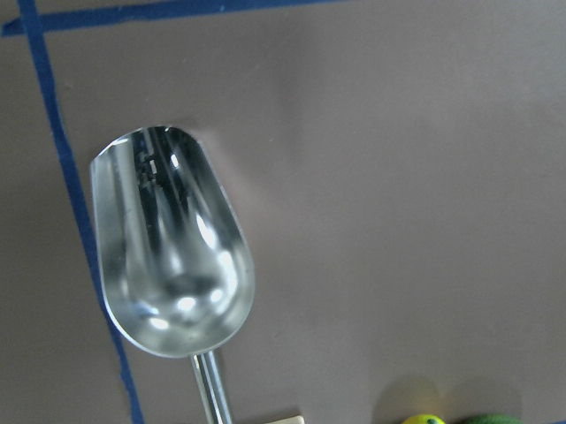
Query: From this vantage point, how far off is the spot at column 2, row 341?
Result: 31.0 centimeters.
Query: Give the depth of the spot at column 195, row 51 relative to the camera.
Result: 25.9 centimeters.
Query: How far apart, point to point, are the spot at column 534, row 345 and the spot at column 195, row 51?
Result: 37.4 centimeters.
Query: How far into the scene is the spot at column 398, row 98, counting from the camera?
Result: 28.2 centimeters.
